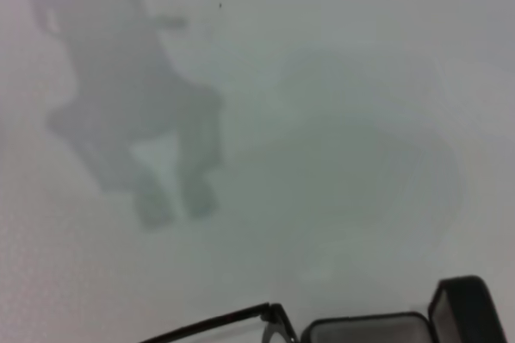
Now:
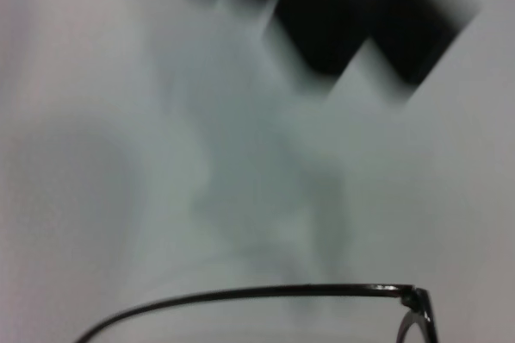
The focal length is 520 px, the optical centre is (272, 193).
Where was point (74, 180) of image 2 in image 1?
out of view
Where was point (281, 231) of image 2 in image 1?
[149, 162]
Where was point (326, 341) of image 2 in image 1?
[186, 281]
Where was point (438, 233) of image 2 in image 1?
[334, 164]
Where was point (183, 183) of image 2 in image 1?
[35, 106]
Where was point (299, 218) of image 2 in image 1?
[172, 147]
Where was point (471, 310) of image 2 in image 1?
[356, 247]
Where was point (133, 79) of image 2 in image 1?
out of view
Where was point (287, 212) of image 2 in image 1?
[159, 140]
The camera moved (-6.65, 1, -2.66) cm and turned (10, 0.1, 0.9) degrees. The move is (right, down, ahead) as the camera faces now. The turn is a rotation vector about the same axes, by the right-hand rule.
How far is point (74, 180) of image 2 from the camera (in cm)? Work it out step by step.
In image 1: out of view, so can't triangulate
Estimated depth ≈ 26.4 cm
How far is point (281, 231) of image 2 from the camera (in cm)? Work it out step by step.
In image 1: (149, 162)
Lens distortion: small
Corrected for the turn = (149, 162) rotated by (-10, -0.1, -0.9) degrees = (148, 255)
Shift in x = 148 - 281 = -133 px
Pixels from centre = 148 - 272 = -124 px
Depth = (focal length × move right - pixels from centre × move ahead) / shift = (520 × (-6.65) - (-124) × (-2.66)) / (-133) = (-3458 - 329.84) / (-133) = -3787.84 / (-133) = 28.5 cm
